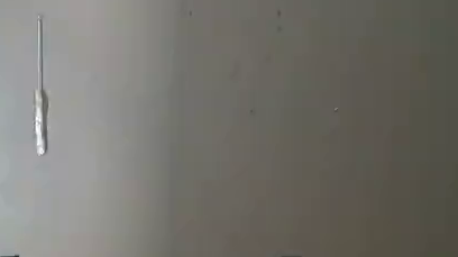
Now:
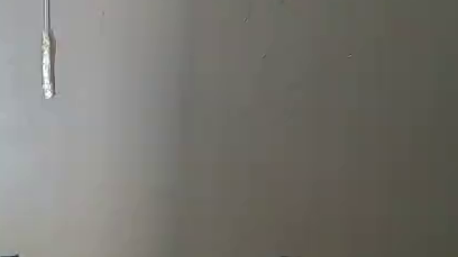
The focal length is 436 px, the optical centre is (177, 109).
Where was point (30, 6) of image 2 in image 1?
[22, 68]
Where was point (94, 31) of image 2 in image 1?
[84, 90]
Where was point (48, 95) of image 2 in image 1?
[41, 152]
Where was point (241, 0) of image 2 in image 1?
[225, 54]
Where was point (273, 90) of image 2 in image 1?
[261, 140]
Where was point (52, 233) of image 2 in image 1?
out of view
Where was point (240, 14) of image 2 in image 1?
[225, 67]
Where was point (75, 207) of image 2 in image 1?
out of view
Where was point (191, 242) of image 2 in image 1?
out of view
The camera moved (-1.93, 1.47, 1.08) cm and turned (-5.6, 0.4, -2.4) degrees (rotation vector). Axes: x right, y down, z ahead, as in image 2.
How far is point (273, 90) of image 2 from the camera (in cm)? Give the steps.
Match in image 1: (261, 140)
Lens distortion: small
With the camera's turn undone = (261, 140) rotated by (5.6, -0.4, 2.4) degrees = (257, 101)
Shift in x = 257 − 273 = -16 px
Pixels from centre = 257 − 177 = 80 px
Depth = (focal length × move right − pixels from centre × move ahead) ÷ shift = (436 × (-1.93) − 80 × 1.08) ÷ (-16) = (-841.48 − 86.4) ÷ (-16) = -927.88 ÷ (-16) = 58.0 cm
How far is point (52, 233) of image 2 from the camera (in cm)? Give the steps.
Match in image 1: out of view, so can't triangulate
Estimated depth ≈ 64.1 cm
